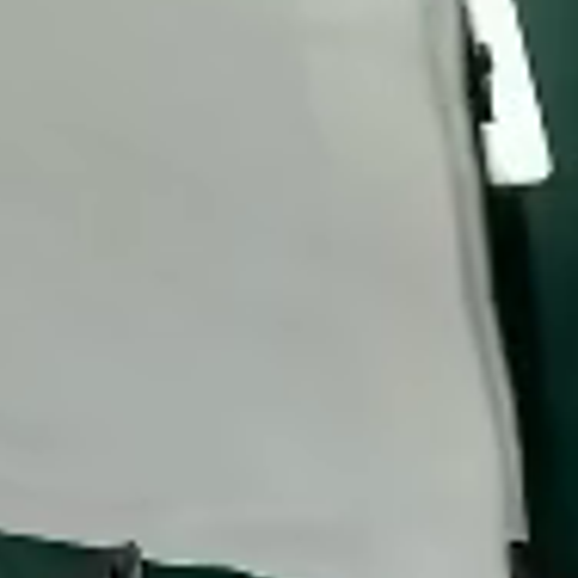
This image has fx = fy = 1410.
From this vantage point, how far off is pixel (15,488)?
I'd say 30cm.

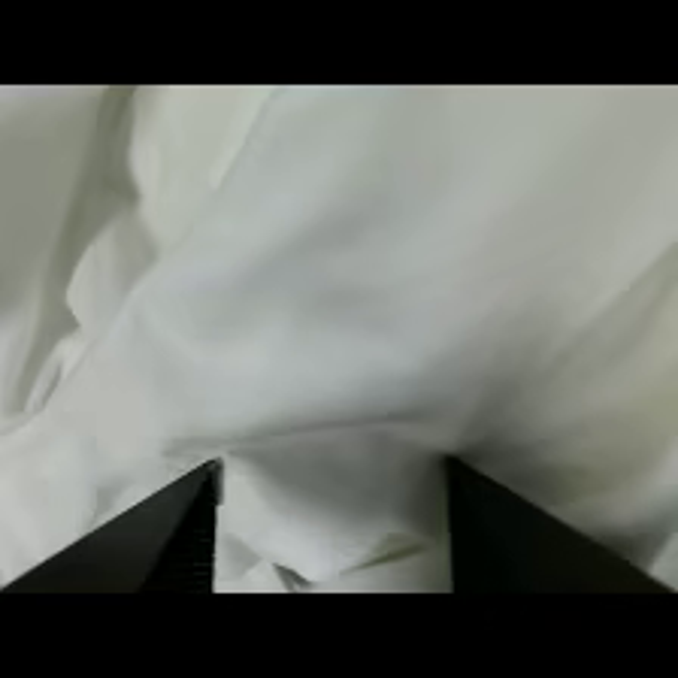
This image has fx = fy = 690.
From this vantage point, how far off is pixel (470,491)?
I'd say 14cm.

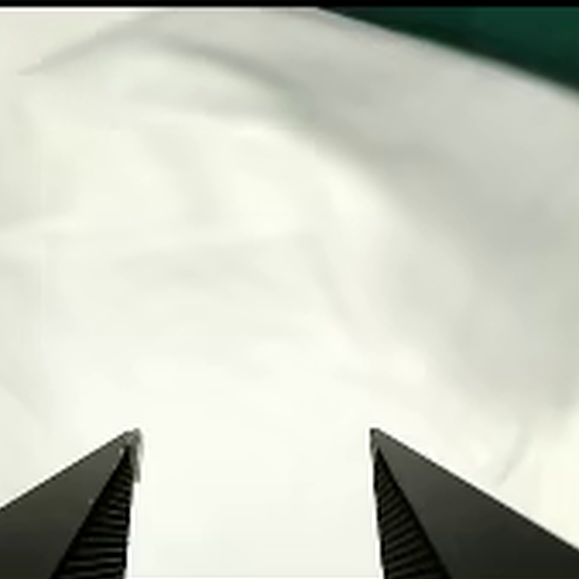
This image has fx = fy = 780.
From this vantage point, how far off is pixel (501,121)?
I'd say 26cm.

